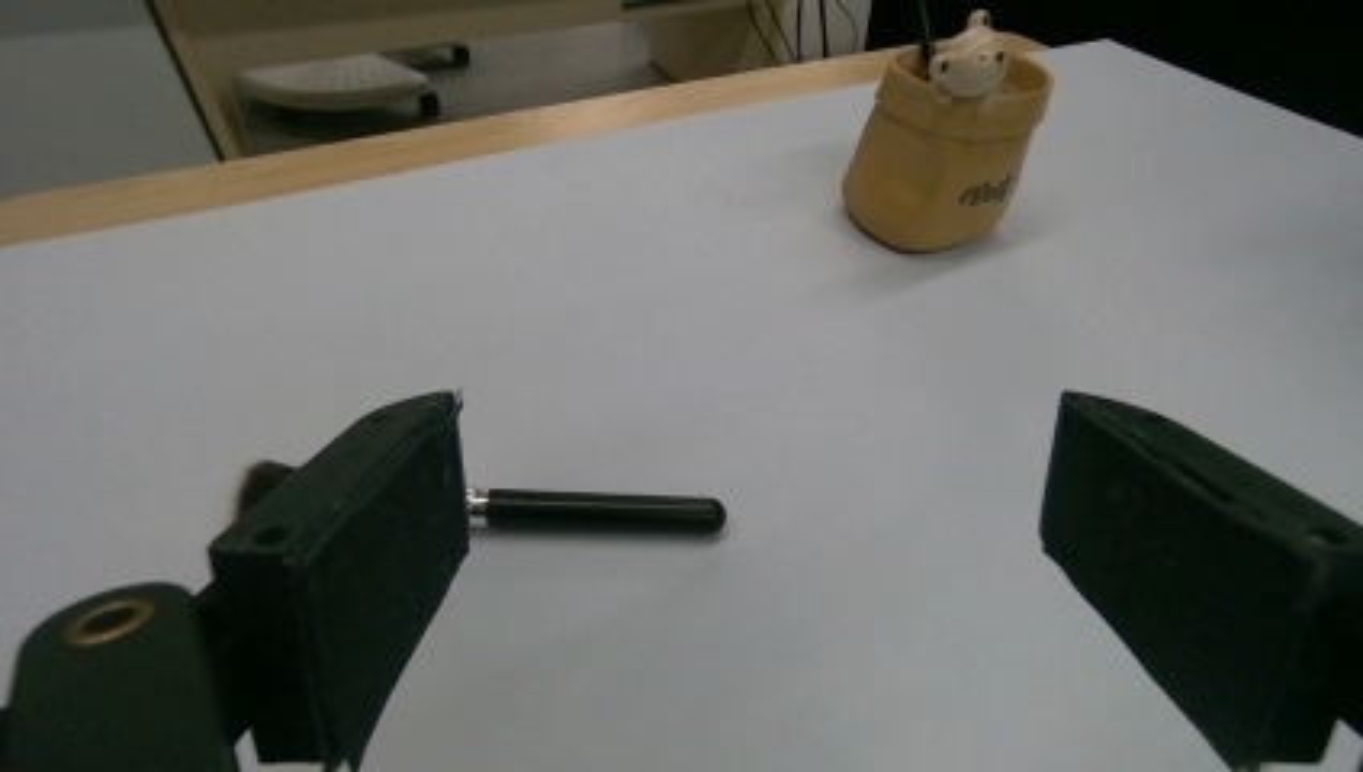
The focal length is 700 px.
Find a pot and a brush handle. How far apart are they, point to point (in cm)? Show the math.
Pot: pixel (946, 159), depth ≈ 30.8 cm
Brush handle: pixel (602, 516), depth ≈ 21.7 cm
Offset in the image plane ≈ 20.1 cm
Depth offset = 30.8 - 21.7 = 9.1 cm
Straight-line distance = √(offset in the image plane² + depth offset²) = √(20.1² + 9.1²) = 22.1 cm
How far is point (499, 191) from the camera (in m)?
0.368
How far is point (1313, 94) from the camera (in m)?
0.733
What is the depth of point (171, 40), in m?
1.098
